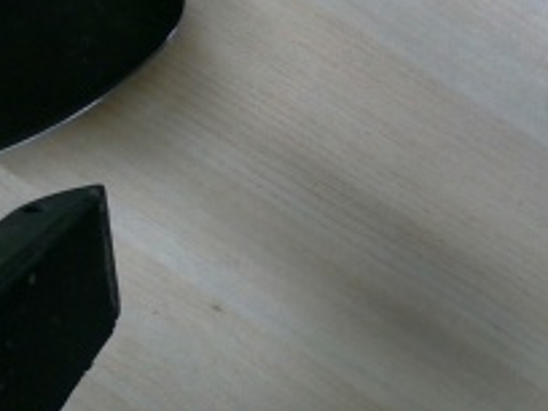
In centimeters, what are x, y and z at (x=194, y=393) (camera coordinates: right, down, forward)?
(-2.3, 5.6, 18.2)

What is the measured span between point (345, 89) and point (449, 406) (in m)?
0.098

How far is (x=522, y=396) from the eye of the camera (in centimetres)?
16.8

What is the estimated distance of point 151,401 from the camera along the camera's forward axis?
0.184 m

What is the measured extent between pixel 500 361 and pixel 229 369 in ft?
0.263

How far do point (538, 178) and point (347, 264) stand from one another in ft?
0.200

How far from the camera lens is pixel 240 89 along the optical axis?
0.564 ft

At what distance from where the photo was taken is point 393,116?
166 millimetres

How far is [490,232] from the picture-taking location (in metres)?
0.165

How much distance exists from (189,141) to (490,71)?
0.090m

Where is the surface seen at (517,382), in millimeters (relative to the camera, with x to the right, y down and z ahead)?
(72, 52, 168)

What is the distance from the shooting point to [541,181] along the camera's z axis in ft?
0.531

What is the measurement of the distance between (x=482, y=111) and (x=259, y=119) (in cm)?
6.5

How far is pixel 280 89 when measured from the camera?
0.170 m

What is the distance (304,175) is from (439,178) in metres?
0.039

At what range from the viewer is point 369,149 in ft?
0.551

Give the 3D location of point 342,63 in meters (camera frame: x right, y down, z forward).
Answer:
(0.020, -0.042, 0.167)

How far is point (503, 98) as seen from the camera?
0.528 ft
